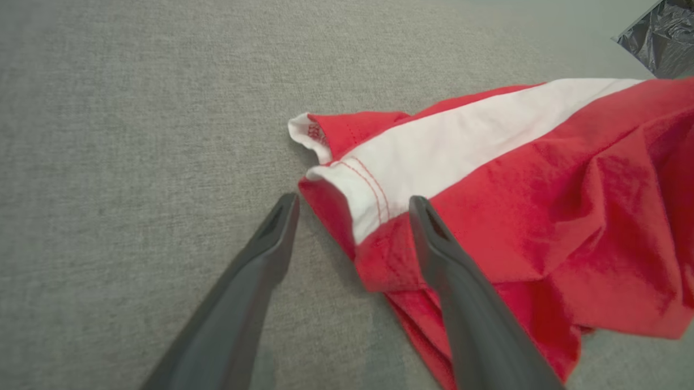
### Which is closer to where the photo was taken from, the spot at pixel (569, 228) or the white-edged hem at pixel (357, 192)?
The white-edged hem at pixel (357, 192)

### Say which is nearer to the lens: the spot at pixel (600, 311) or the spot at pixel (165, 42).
The spot at pixel (600, 311)

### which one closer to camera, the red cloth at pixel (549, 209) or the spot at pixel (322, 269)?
The spot at pixel (322, 269)

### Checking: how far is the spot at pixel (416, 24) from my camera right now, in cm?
23 cm

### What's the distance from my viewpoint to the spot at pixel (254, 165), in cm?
12 cm

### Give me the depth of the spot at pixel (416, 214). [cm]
10 cm

